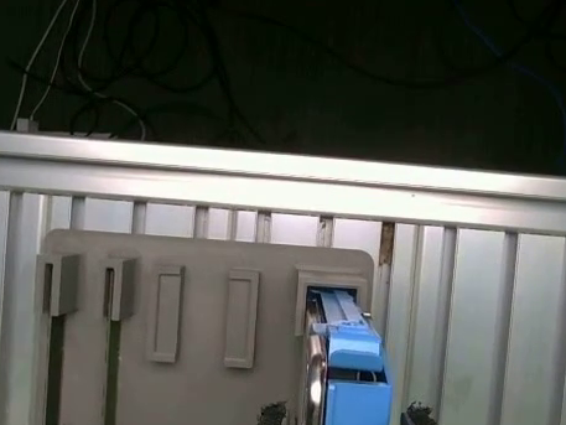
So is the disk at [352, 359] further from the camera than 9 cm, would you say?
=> yes
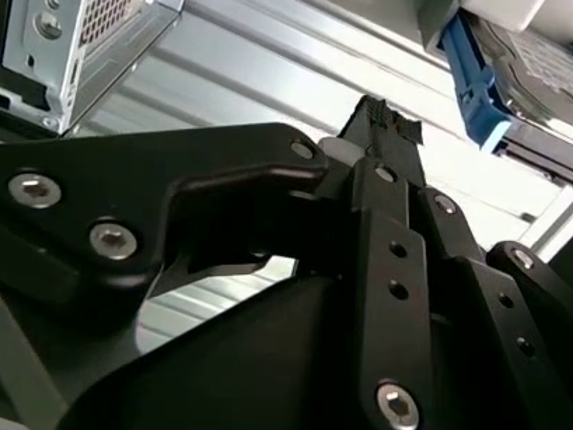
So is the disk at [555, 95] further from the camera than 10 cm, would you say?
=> yes
